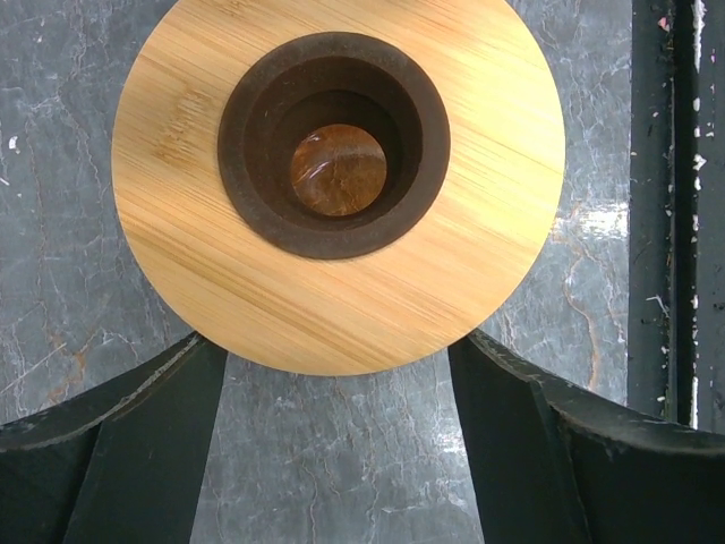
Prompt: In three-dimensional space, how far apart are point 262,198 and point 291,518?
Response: 0.198 metres

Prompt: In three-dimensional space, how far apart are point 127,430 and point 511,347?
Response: 0.217 metres

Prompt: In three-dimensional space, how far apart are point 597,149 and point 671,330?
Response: 0.105 metres

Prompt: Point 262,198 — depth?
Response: 0.127 metres

